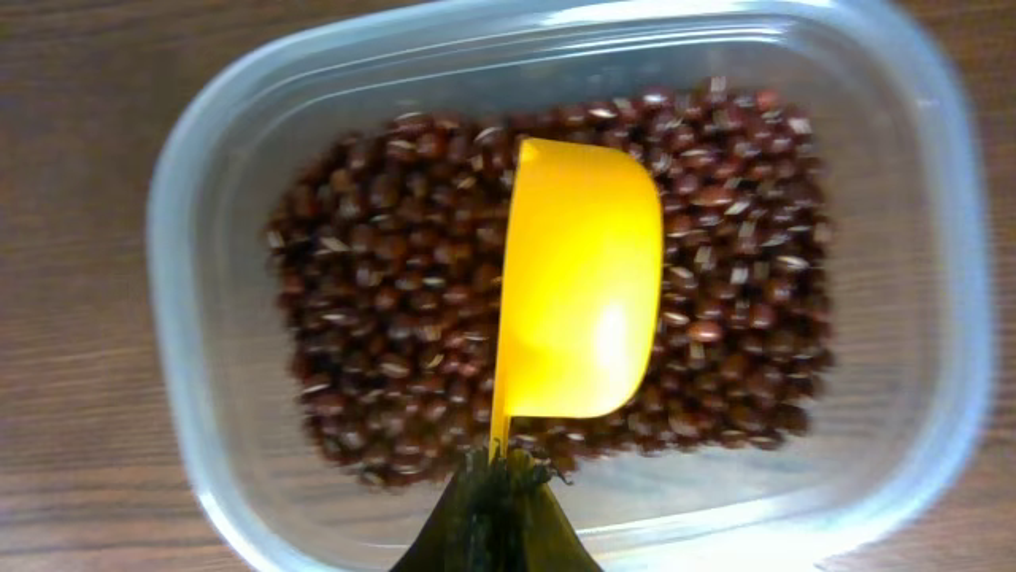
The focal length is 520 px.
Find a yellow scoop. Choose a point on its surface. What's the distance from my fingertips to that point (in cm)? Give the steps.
Where the fingertips would meet: at (502, 474), depth: about 9.5 cm
Yellow scoop: at (583, 255), depth: about 9.4 cm
Ahead = object depth - fingertip depth = 9.4 - 9.5 = -0.1 cm
Right of the fingertips: about 1.5 cm
Down from the fingertips: about -4.0 cm
Distance = sqrt(ahead^2 + right^2 + down^2) = sqrt((-0.1)^2 + 1.5^2 + (-4.0)^2) = 4.3 cm
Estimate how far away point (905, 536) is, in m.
0.174
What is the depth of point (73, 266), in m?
0.170
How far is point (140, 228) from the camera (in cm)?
17.0
